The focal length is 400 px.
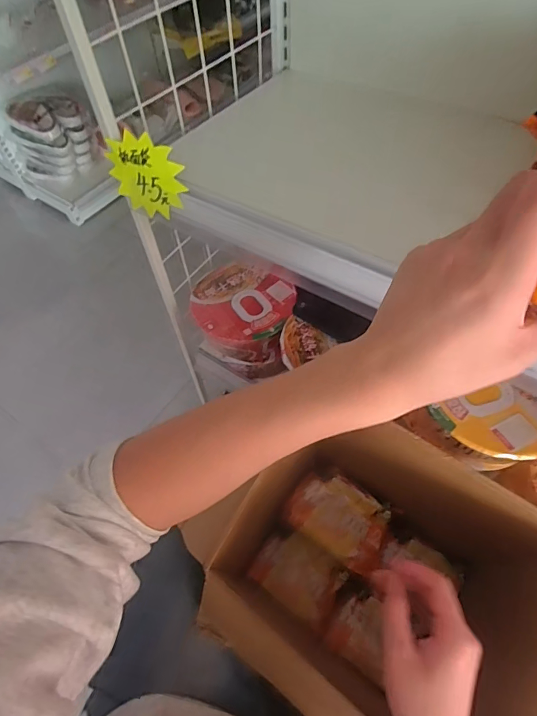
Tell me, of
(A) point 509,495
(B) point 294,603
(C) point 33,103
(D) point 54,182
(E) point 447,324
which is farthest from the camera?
(D) point 54,182

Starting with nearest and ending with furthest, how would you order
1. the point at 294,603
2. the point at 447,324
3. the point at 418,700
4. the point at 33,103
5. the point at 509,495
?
1. the point at 447,324
2. the point at 418,700
3. the point at 509,495
4. the point at 294,603
5. the point at 33,103

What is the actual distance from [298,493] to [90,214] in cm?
168.6

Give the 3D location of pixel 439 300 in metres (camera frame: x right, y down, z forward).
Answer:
(0.084, -0.028, 0.197)

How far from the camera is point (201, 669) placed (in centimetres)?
42.9

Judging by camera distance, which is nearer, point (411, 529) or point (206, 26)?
point (411, 529)

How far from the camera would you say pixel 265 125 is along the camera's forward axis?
632mm

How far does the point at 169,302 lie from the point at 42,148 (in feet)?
4.641

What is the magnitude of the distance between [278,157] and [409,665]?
0.662 metres

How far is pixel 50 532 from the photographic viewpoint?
0.222 metres

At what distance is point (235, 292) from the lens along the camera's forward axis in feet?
2.108

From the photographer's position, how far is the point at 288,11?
0.542m

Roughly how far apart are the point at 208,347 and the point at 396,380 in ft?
1.842

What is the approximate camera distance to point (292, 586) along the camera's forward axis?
62.4 centimetres

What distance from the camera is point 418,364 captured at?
212 millimetres

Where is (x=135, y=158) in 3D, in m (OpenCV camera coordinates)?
(-0.140, -0.209, 0.422)

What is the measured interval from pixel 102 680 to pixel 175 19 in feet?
7.976

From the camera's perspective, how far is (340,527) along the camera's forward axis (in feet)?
2.022

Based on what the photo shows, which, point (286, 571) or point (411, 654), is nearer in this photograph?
point (411, 654)

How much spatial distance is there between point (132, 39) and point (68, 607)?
7.992 ft

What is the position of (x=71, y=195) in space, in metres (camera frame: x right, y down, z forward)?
(-0.892, -0.735, 1.829)

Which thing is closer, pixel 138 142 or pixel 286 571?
pixel 138 142

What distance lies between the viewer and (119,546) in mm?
245
